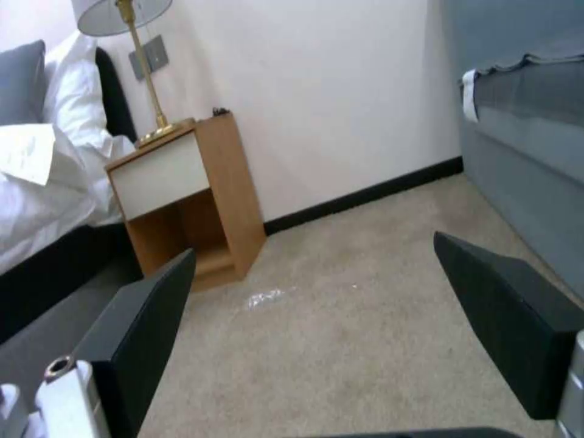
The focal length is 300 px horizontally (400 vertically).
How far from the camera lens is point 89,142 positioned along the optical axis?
44.45 inches

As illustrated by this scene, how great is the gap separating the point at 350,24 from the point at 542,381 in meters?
1.146

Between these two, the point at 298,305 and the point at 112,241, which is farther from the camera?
the point at 112,241

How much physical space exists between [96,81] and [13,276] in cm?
69.4

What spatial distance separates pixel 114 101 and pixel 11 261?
0.700 meters

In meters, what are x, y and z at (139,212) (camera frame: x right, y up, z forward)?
(-0.544, 0.009, 1.062)

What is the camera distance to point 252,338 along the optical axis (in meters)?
0.752

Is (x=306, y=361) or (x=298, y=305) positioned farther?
(x=298, y=305)

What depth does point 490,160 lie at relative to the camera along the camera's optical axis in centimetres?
76.2

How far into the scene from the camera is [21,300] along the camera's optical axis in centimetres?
81.6

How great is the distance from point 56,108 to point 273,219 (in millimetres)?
896

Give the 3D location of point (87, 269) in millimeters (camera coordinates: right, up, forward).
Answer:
(-702, -138, 1021)

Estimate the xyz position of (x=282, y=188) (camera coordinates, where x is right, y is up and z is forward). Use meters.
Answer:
(-0.043, 0.085, 1.280)

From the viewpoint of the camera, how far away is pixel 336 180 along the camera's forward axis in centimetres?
122.2

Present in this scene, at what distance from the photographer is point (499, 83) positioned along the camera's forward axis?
22.40 inches

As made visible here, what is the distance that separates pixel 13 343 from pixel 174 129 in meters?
0.632

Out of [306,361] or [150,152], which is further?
[150,152]

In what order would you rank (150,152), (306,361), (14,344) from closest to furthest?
1. (306,361)
2. (14,344)
3. (150,152)

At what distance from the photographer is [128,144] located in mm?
1300

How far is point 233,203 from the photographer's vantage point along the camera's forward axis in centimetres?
110.5

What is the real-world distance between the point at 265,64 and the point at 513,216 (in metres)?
0.899

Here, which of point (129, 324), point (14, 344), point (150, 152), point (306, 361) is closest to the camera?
point (129, 324)

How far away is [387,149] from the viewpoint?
3.781 feet
